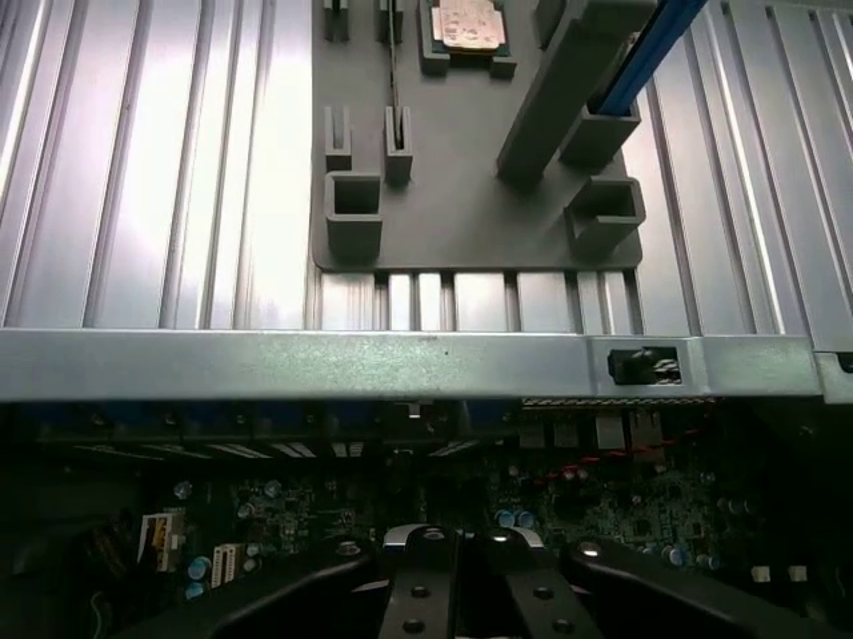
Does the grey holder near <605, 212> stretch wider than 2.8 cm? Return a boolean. True
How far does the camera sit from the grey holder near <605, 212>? 32.4 cm
